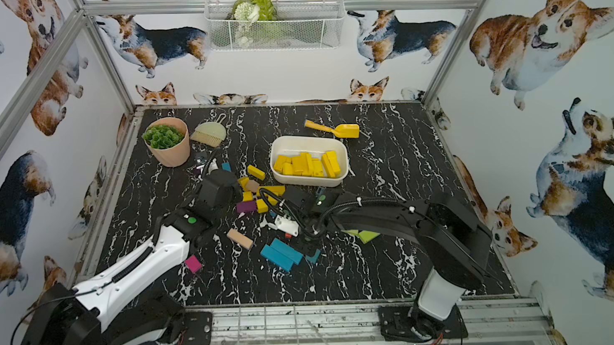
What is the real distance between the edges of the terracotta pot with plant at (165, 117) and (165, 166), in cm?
16.1
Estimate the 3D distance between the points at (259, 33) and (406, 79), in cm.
64.4
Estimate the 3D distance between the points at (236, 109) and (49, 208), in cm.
68.2
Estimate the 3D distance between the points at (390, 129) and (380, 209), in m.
0.689
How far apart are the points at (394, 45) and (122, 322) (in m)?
1.095
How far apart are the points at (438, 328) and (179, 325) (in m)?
0.543
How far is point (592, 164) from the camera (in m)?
0.658
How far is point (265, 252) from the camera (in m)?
0.862
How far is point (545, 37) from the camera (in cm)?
76.7
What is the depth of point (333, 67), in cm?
115.9
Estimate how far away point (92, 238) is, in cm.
93.6
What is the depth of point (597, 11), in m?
0.644
